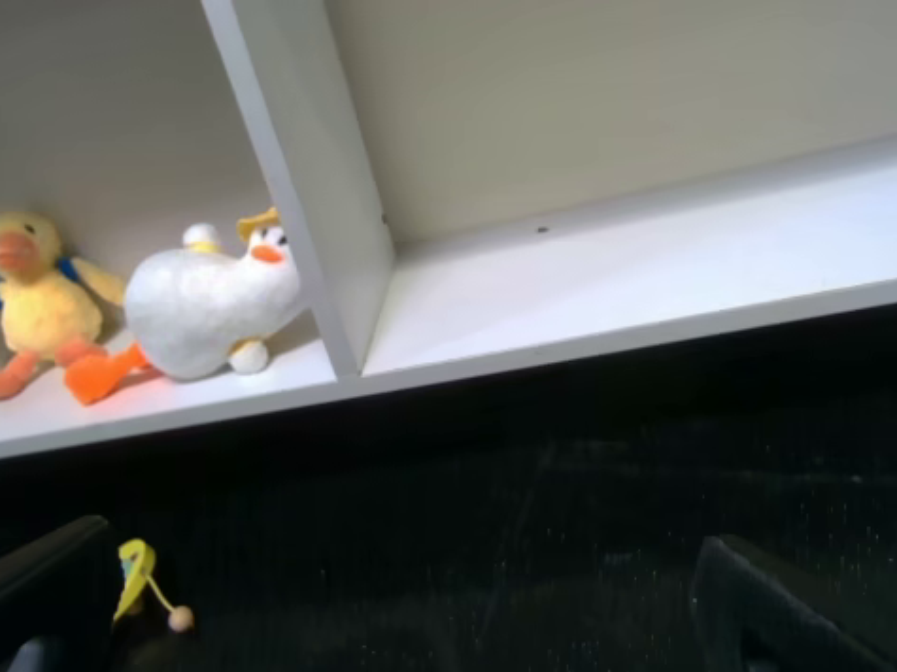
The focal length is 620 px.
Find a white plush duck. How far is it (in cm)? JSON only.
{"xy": [210, 301], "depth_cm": 34.0}
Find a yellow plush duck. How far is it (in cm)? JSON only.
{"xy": [42, 302], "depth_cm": 43.1}
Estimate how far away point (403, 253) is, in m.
0.469
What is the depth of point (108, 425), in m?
0.347
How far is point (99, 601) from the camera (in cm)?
9.0
